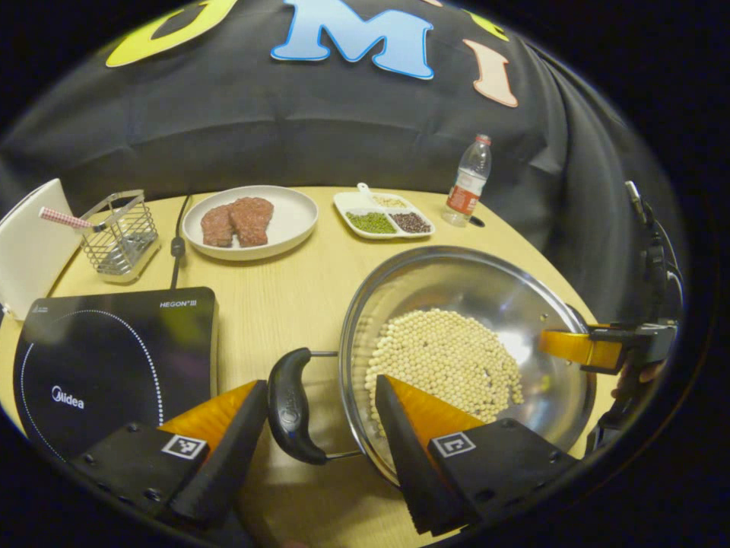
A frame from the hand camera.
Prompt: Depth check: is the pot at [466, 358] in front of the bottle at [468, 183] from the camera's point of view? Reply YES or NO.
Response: YES

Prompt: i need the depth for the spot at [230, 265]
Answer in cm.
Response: 28.0 centimetres

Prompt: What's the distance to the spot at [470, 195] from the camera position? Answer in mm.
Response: 435 millimetres

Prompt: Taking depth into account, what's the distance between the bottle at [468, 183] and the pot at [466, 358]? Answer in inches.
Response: 14.5 inches

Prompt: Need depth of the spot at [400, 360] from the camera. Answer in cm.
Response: 20.9 centimetres

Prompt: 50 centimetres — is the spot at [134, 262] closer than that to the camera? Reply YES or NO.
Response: YES

